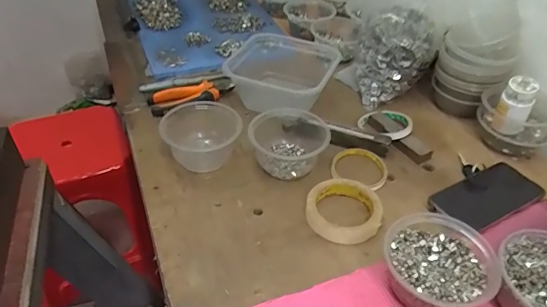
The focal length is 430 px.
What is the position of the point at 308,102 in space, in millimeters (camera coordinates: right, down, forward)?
(57, -84, 711)

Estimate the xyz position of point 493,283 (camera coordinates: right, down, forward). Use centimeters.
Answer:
(22.2, 13.1, 43.5)

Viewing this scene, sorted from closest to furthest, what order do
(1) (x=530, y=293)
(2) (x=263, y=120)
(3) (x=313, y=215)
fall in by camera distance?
(1) (x=530, y=293) → (3) (x=313, y=215) → (2) (x=263, y=120)

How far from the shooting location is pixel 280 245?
534mm

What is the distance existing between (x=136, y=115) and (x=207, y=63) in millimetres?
191

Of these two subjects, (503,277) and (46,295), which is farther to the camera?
(46,295)

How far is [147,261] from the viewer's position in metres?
1.164

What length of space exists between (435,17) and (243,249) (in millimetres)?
529

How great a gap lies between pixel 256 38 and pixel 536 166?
20.02 inches

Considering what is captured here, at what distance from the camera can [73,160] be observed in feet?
3.380

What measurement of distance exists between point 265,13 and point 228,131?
1.535 feet

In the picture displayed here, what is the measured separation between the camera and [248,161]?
65.3 cm

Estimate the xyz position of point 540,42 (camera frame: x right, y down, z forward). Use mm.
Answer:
(402, -167, 649)

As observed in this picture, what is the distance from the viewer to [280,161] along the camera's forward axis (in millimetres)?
639

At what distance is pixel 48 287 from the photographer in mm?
1023

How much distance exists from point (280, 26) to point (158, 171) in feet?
1.764

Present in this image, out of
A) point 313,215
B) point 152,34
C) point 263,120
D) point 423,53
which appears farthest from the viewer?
point 152,34

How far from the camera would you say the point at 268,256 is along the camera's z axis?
52.1 cm

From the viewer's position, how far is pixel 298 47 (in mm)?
827

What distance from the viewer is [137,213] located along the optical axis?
105.1 centimetres

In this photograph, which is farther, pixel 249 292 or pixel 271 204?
pixel 271 204

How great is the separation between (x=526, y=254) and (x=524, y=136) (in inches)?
10.82

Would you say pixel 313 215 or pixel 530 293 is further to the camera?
pixel 313 215
